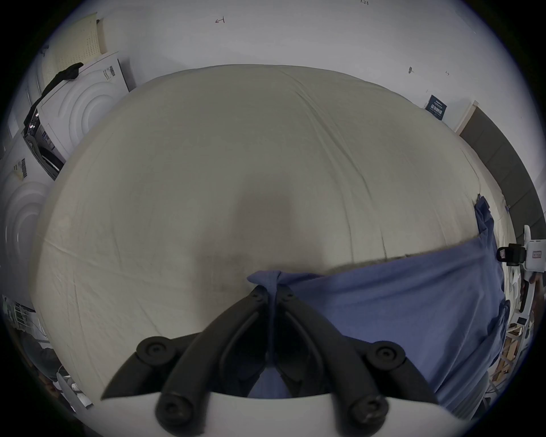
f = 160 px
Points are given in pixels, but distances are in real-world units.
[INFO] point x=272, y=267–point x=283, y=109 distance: 24 cm
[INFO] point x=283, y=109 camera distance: 22 cm
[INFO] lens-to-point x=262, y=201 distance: 14 cm
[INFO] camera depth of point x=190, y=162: 16 cm
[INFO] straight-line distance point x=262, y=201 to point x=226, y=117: 17 cm
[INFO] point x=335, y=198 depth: 14 cm
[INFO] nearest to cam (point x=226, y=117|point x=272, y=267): point x=272, y=267
